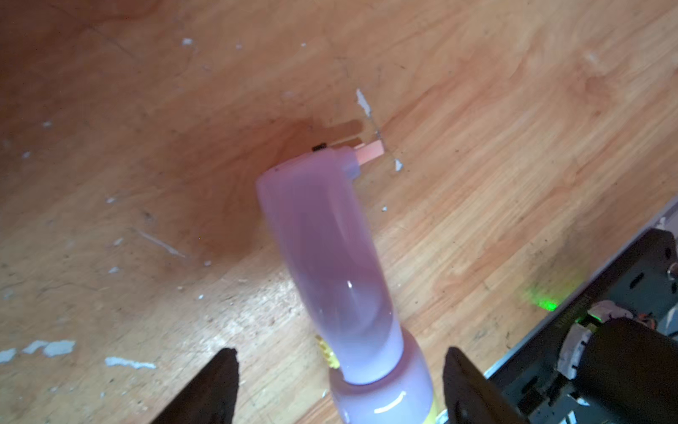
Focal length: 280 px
quick q: the worktop at 104,132 under 3.1in from the cam?
1) Yes 2) No
-> 2)
What's the depth to the lilac flashlight at 332,263?
1) 4.0in 2) 11.7in 3) 19.9in 4) 6.9in
-> 1)
Does the camera see the point at 402,142 at a greater distance than the point at 583,243?
1) Yes 2) No
-> 2)
Along the viewing direction, how far away is the point at 93,192?
1) 2.2in 2) 15.1in 3) 8.0in 4) 4.2in
-> 4)
How far do you reckon the point at 226,357 is from the worktop at 104,132?
1) 5.4in 2) 2.3in 3) 3.5in 4) 8.4in
-> 3)
